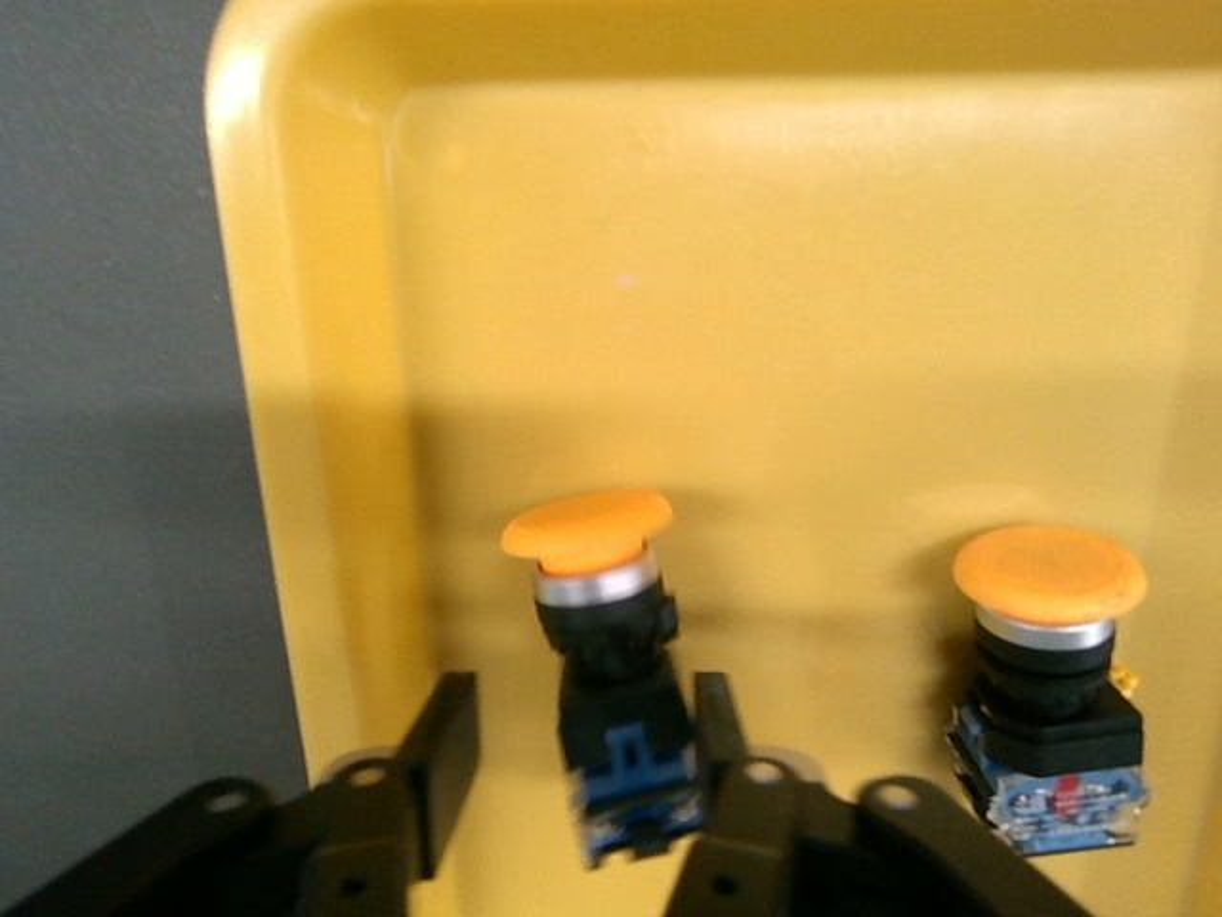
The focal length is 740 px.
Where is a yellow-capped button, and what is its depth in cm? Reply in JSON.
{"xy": [592, 533], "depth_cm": 16.4}
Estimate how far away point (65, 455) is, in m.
0.19
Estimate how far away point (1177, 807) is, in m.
0.21
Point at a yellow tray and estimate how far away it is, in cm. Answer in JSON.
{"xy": [846, 276], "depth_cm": 17.1}
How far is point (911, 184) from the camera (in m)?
0.17
